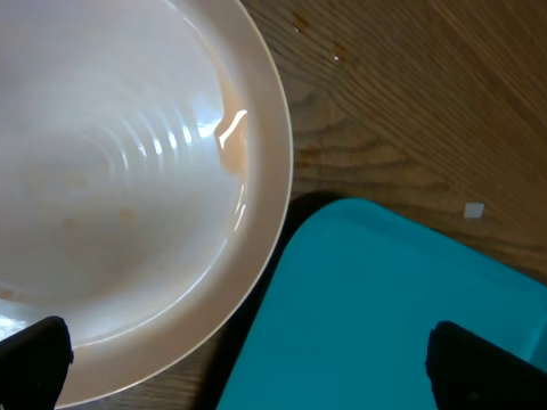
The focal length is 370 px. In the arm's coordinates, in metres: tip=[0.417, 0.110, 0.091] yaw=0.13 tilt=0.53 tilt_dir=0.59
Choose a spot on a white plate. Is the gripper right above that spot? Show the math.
White plate: at (54, 171)
Going straight down, the gripper lands at: (153, 233)
Error right in the picture: about -0.040 m
Error up in the picture: about 0.032 m
Picture right, in the arm's axes = (cos(yaw), sin(yaw)) = (cos(0.13), sin(0.13)) = (0.992, 0.130)
Picture up, in the arm's axes = (-sin(yaw), cos(yaw)) = (-0.130, 0.992)
Move = error right * picture right + error up * picture up = -0.040 * (0.992, 0.130) + 0.032 * (-0.130, 0.992) = (-0.044, 0.027) m
Target = tip + move = (0.417, 0.110) + (-0.044, 0.027) = (0.373, 0.137) m
Length of the move = sqrt((-0.044)^2 + 0.027^2) = 0.052 m
Lined up (within 0.02 m)? 0.052 >= 0.02, so no
